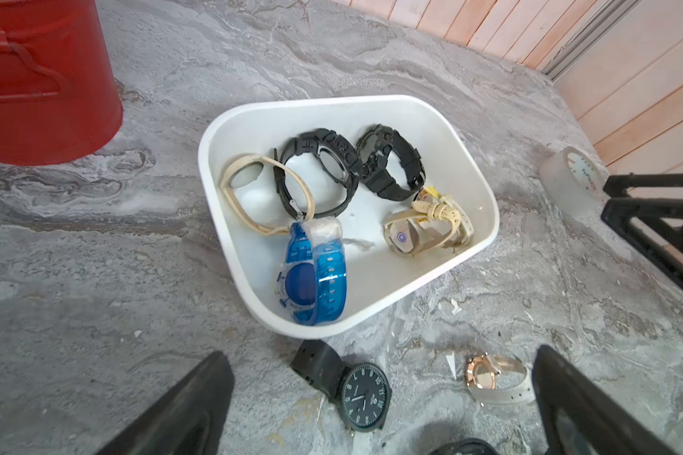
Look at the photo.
Along the gripper's pointing direction, would the storage box seen at (x=321, y=102) lie beyond a 34 centimetres advance?
No.

What is the vertical displacement of the storage box seen at (x=321, y=102) from the gripper axis in the tool frame?
Up 3.2 centimetres.

What distance lies between the black dial watch seen at (x=364, y=396) and the tips of the gripper?
15.1 centimetres.

